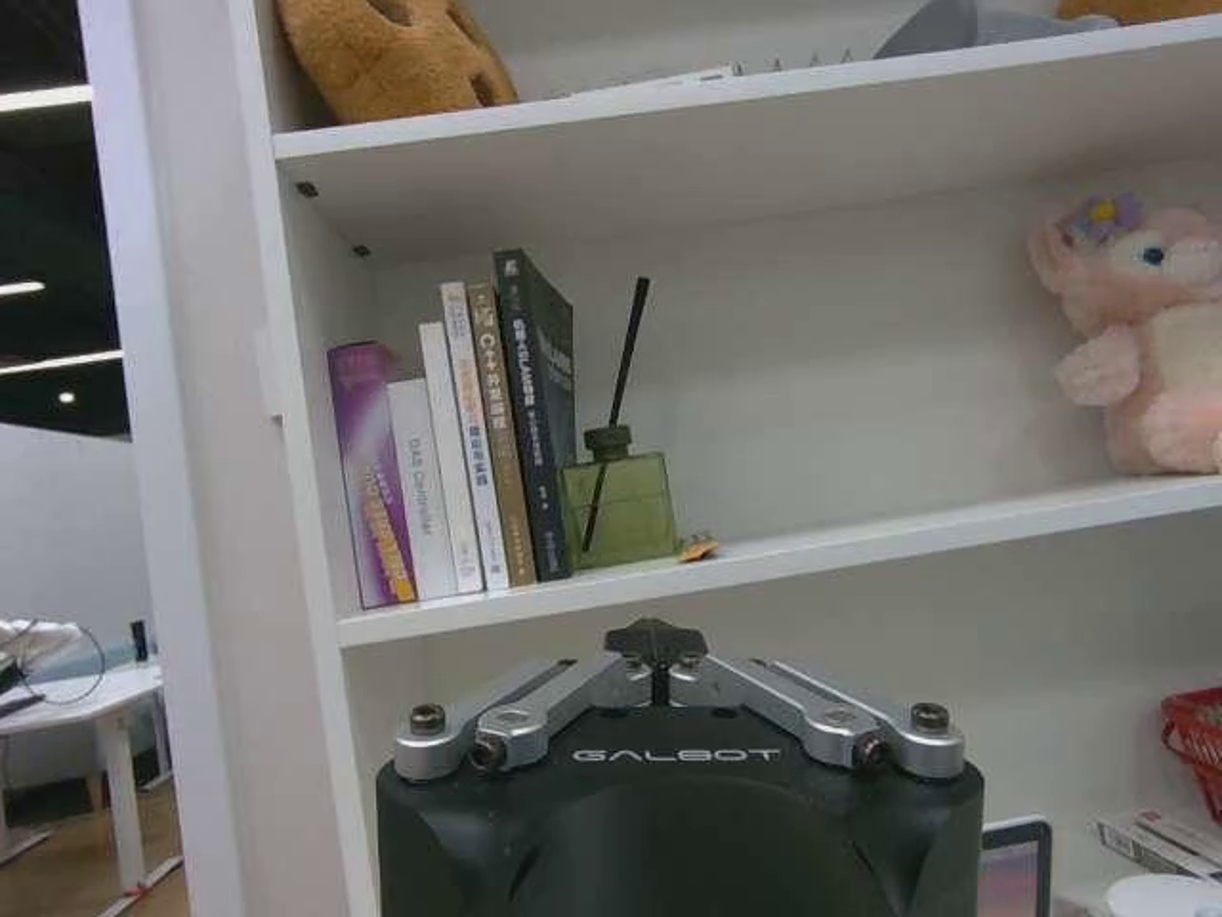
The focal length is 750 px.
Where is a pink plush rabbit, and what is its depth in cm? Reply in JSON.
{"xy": [1135, 276], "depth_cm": 68.0}
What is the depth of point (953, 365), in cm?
78.2
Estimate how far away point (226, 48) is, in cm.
77.7
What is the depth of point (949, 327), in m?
0.783
